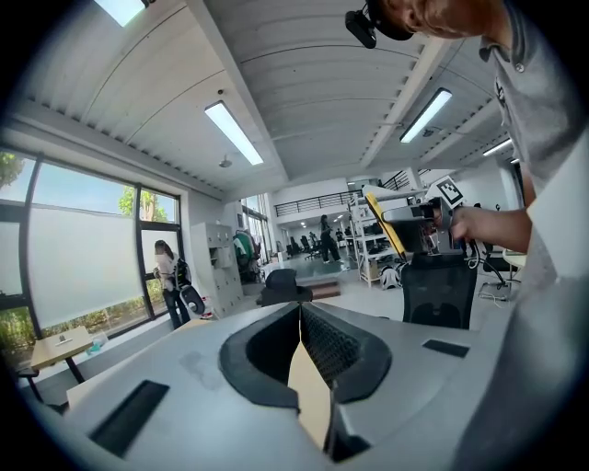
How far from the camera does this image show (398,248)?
24.5cm

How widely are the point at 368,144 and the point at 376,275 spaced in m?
2.695

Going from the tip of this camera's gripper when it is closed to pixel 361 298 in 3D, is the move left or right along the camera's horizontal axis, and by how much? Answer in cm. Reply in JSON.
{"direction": "right", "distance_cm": 114.7}

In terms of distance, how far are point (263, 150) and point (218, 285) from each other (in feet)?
8.624

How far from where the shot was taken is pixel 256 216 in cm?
465.0

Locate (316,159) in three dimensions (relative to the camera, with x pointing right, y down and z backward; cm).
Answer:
(40.2, -166.9, -282.2)

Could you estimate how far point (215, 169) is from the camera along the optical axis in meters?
2.449

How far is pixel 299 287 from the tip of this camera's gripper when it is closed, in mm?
878

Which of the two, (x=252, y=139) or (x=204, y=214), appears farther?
(x=204, y=214)

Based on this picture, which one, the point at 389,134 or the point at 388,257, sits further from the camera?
the point at 388,257

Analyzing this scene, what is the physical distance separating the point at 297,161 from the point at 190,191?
7.832 feet

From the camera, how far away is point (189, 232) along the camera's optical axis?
2.376m

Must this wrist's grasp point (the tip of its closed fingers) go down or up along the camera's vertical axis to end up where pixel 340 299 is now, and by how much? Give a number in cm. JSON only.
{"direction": "down", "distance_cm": 114.9}

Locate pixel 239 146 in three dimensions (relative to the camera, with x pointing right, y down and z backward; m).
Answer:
(-0.743, -1.149, -1.549)

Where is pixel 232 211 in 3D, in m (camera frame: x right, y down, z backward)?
(-2.037, -0.779, -4.113)

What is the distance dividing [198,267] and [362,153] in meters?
4.163

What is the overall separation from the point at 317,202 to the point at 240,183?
8.450 ft

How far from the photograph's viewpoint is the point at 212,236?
2.448 m

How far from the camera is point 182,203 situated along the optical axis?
2409 mm

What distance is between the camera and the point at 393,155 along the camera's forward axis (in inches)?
109.04

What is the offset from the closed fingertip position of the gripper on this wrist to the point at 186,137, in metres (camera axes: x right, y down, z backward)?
(-1.576, -1.446, -1.312)

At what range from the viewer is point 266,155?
2.405m

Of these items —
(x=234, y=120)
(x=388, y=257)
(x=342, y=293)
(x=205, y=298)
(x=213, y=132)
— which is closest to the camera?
(x=234, y=120)

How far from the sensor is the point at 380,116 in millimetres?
1610

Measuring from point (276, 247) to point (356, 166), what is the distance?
11.865 ft

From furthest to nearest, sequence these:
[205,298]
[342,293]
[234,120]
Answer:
[342,293] > [205,298] > [234,120]

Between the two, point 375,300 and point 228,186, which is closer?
point 375,300
